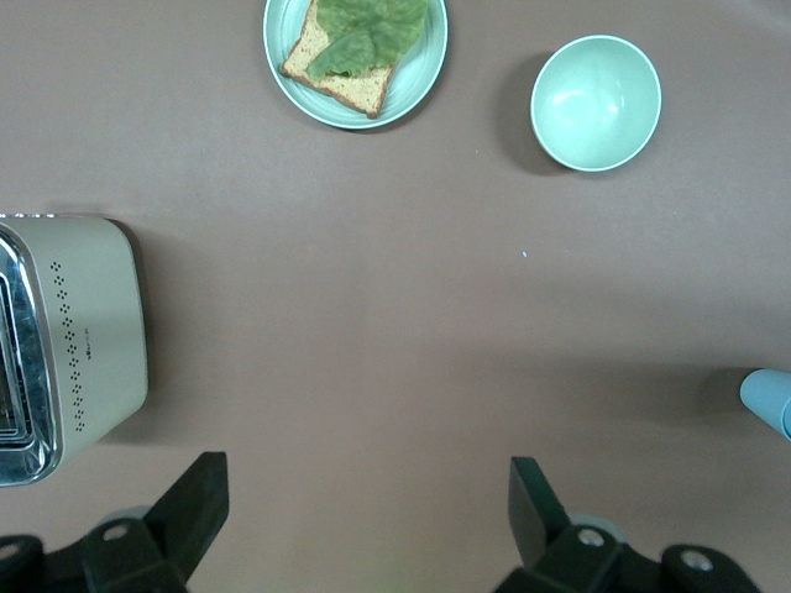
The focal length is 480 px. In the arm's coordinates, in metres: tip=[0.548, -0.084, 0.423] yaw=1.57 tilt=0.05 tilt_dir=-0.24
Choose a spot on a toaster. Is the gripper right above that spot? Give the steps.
Toaster: pixel (72, 334)
Spot straight below the gripper: (395, 304)
Offset right in the image ≈ -0.308 m
Offset up in the image ≈ -0.003 m
Image right, in the arm's axes = (cos(yaw), sin(yaw)) = (cos(1.57), sin(1.57)) = (0.001, 1.000)
Image up, in the arm's axes = (-sin(yaw), cos(yaw)) = (-1.000, 0.001)
Move = offset right × image right + offset up × image up = -0.308 × (0.001, 1.000) + (-0.003) × (-1.000, 0.001) = (0.003, -0.308) m
New position = tip + move = (0.548, -0.084) + (0.003, -0.308) = (0.551, -0.392) m
Length of the move = √(0.003² + (-0.308)²) = 0.308 m
Lined up (within 0.02 m)? 0.308 ≥ 0.02, so no
